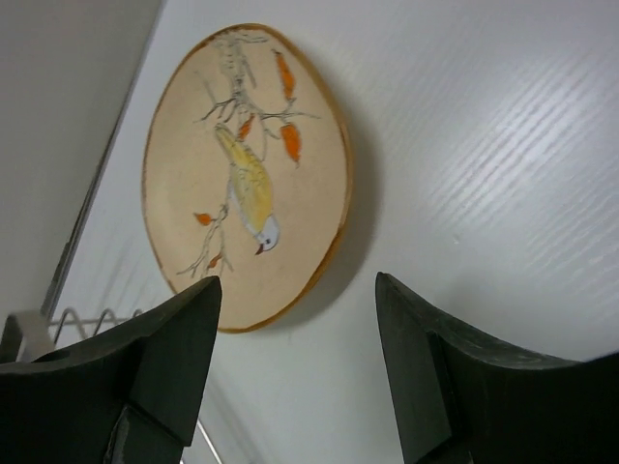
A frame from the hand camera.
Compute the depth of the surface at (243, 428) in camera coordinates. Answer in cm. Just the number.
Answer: 28.8
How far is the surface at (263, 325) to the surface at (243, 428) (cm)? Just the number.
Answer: 11.0
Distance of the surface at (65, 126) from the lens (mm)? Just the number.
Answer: 405
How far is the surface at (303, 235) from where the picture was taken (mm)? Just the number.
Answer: 229
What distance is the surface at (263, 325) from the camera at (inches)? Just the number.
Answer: 9.1
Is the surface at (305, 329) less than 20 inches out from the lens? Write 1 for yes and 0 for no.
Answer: 1
